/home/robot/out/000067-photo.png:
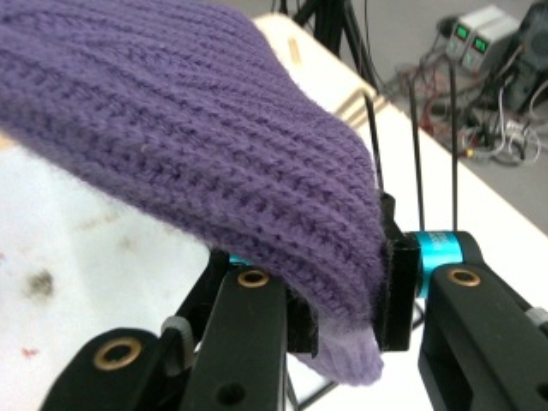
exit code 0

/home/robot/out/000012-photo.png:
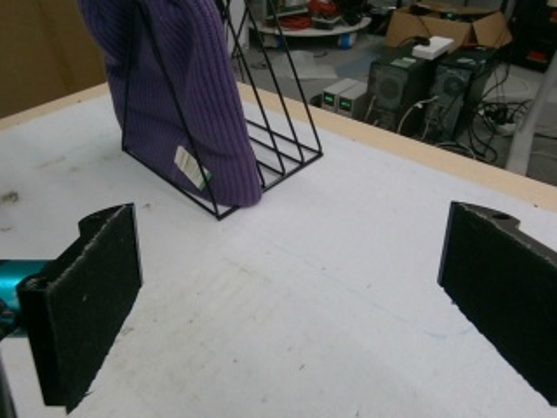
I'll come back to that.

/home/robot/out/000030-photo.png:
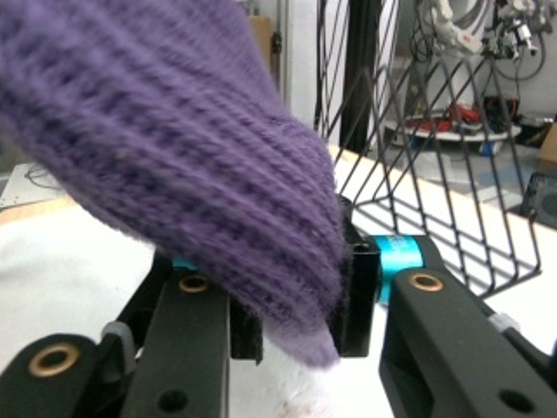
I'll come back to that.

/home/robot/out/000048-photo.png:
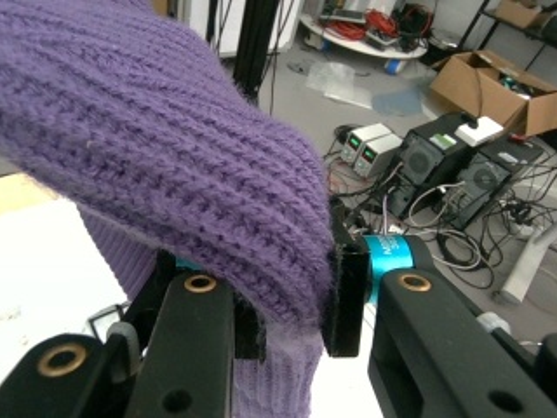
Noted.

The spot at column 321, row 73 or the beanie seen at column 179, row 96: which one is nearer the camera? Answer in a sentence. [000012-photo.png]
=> Between the beanie seen at column 179, row 96 and the spot at column 321, row 73, the nearer to the camera turns out to be the beanie seen at column 179, row 96.
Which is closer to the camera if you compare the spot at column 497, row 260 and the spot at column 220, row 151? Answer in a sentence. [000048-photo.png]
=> Looking at the spot at column 497, row 260 and the spot at column 220, row 151, the camera sits closer to the spot at column 220, row 151.
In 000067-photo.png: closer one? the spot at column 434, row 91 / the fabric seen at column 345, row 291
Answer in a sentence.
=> Of the spot at column 434, row 91 and the fabric seen at column 345, row 291, the one in front from the camera's view is the fabric seen at column 345, row 291.
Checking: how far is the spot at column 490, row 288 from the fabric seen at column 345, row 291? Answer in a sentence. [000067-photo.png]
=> The real-world distance between the spot at column 490, row 288 and the fabric seen at column 345, row 291 is approximately 1.1 inches.
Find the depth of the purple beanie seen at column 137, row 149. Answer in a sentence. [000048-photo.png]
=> The camera is separated from the purple beanie seen at column 137, row 149 by 2.9 inches.
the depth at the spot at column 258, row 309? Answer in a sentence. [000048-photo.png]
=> The spot at column 258, row 309 has a depth from the camera of 3.3 inches.
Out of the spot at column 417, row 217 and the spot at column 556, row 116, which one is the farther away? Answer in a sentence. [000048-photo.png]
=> Of the pair the spot at column 417, row 217 and the spot at column 556, row 116, the one farther out is the spot at column 556, row 116.
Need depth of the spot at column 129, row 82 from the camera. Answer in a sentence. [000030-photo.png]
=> The distance from the camera to the spot at column 129, row 82 comes out to 2.7 inches.
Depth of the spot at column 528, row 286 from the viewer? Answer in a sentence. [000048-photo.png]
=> The camera is separated from the spot at column 528, row 286 by 56.7 inches.
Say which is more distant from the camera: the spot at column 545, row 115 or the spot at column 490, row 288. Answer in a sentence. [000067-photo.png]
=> Ranking the spot at column 545, row 115 and the spot at column 490, row 288 by depth, the farther comes out as the spot at column 545, row 115.
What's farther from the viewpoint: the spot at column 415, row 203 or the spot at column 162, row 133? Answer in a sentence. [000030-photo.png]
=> Of the pair the spot at column 415, row 203 and the spot at column 162, row 133, the one farther out is the spot at column 415, row 203.
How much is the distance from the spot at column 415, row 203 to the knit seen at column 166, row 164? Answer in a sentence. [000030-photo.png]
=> Going straight from the spot at column 415, row 203 to the knit seen at column 166, row 164 covers 18.5 inches.
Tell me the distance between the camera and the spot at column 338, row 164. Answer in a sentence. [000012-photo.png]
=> The camera sees the spot at column 338, row 164 at a depth of 17.2 inches.
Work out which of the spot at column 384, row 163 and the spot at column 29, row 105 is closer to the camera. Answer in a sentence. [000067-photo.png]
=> In the depth comparison of the spot at column 384, row 163 and the spot at column 29, row 105, the closer one is the spot at column 29, row 105.
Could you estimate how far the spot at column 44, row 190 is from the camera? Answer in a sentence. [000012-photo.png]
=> In camera coordinates, the spot at column 44, row 190 has a depth of 15.6 inches.
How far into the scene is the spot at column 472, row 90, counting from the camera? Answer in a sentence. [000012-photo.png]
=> The distance from the camera to the spot at column 472, row 90 comes out to 62.4 inches.
